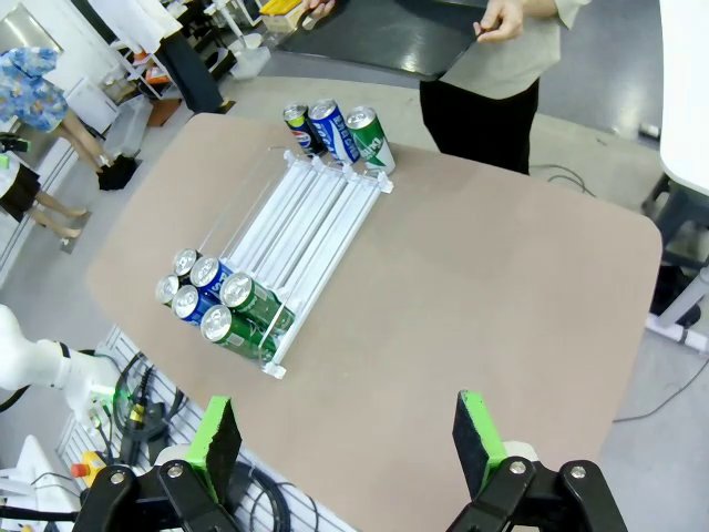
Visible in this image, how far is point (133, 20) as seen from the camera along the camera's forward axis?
1.65 m

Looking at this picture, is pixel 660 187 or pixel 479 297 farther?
pixel 660 187

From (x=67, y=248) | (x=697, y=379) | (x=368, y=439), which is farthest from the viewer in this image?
(x=67, y=248)

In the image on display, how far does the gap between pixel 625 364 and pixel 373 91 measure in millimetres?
2108

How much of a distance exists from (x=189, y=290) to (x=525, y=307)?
1.588ft

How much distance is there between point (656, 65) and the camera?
1614 millimetres

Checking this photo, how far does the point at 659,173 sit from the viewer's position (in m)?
1.40

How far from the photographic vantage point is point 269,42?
2.81 m

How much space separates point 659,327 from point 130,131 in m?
3.60

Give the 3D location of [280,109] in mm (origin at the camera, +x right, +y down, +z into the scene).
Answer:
(-480, -1069, 2395)

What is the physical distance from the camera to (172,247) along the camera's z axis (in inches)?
32.98

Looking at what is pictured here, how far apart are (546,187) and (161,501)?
0.66 meters

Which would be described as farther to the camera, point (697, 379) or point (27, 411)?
point (27, 411)

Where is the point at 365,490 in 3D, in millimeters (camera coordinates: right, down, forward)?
(12, 292, 500)

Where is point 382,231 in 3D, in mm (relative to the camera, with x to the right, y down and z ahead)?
(44, -75, 663)

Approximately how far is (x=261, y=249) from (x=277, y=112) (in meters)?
1.97

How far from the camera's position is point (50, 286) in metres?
2.66

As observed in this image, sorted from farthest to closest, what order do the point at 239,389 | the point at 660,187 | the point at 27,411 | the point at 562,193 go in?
the point at 27,411, the point at 660,187, the point at 239,389, the point at 562,193

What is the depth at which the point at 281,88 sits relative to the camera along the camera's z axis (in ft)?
8.24

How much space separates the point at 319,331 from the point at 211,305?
0.17 m

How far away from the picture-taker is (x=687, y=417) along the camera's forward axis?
1.01 m

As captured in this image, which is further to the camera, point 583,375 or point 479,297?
point 479,297

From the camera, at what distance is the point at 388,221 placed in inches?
26.30
